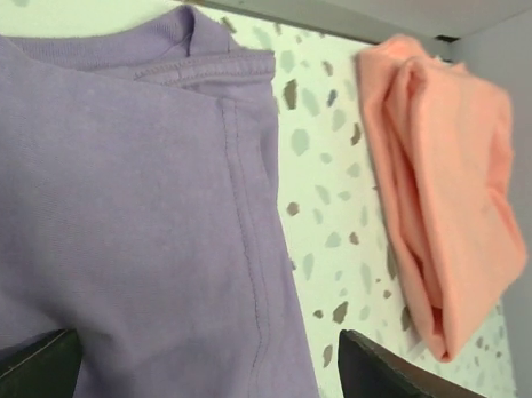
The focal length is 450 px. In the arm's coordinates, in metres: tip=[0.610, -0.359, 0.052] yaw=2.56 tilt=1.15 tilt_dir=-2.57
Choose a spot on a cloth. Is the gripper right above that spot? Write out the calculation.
Cloth: pixel (29, 166)
Where the gripper would land: (166, 337)
Gap right in the picture: about -0.053 m
Gap up in the picture: about 0.051 m
Picture right, in the arm's axes = (cos(yaw), sin(yaw)) = (cos(2.56), sin(2.56)) = (-0.836, 0.549)
Picture up, in the arm's axes = (-sin(yaw), cos(yaw)) = (-0.549, -0.836)
Move = gap right * picture right + gap up * picture up = -0.053 * (-0.836, 0.549) + 0.051 * (-0.549, -0.836) = (0.016, -0.072) m
New position = tip + move = (0.610, -0.359) + (0.016, -0.072) = (0.626, -0.431) m
Length of the move = sqrt(0.016^2 + (-0.072)^2) = 0.074 m
Lined up (within 0.02 m)? 0.074 >= 0.02, so no
